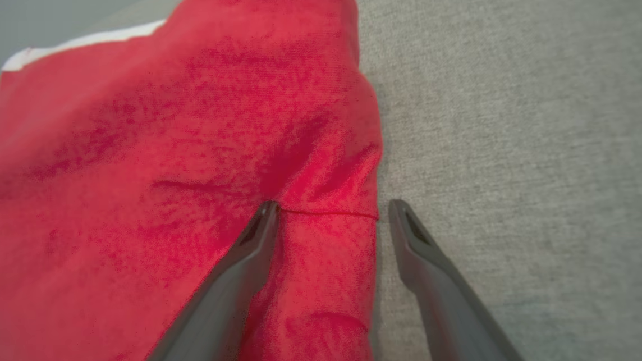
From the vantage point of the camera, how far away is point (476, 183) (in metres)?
0.09

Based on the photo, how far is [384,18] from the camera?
13.2cm

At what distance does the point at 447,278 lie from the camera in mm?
68

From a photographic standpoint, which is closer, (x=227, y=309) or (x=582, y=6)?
(x=227, y=309)

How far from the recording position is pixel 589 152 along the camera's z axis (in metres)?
0.08

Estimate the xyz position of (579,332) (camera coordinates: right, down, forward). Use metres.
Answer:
(0.069, 0.041, 0.069)

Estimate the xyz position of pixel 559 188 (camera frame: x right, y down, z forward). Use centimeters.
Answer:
(7.4, 0.2, 8.3)

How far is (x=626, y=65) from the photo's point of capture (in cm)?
9.1

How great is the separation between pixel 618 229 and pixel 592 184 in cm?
1.4

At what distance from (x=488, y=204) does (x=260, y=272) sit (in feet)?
0.24

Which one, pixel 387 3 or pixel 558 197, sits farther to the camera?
pixel 387 3

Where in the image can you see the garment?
(132, 182)

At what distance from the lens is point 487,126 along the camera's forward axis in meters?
0.10

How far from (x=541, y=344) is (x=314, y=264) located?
0.07 m

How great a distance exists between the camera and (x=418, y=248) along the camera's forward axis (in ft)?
0.25

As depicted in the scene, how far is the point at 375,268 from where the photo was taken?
0.09m

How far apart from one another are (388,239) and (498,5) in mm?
110

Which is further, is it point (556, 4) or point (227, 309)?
point (556, 4)
